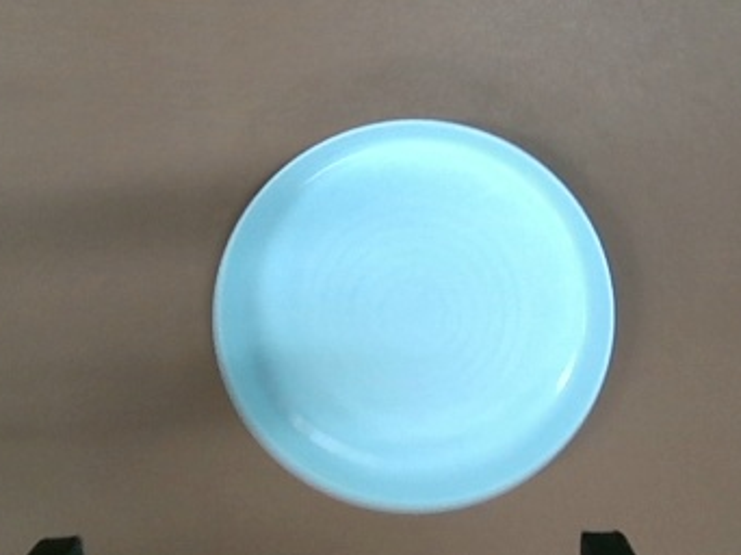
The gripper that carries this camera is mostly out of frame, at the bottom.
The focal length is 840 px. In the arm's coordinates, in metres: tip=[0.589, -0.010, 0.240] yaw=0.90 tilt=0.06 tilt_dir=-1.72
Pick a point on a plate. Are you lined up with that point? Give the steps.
Plate: at (414, 293)
Where the gripper would land: (386, 297)
Error right in the image ~ 0.014 m
Error up in the image ~ 0.002 m
Image right, in the arm's axes = (cos(yaw), sin(yaw)) = (cos(0.90), sin(0.90)) = (0.622, 0.783)
Image up, in the arm's axes = (-sin(yaw), cos(yaw)) = (-0.783, 0.622)
Move = error right * image right + error up * image up = 0.014 * (0.622, 0.783) + 0.002 * (-0.783, 0.622) = (0.007, 0.012) m
New position = tip + move = (0.589, -0.010) + (0.007, 0.012) = (0.596, 0.002) m
Distance to move = sqrt(0.007**2 + 0.012**2) = 0.014 m
Lined up (within 0.02 m)? 0.014 < 0.02, so yes
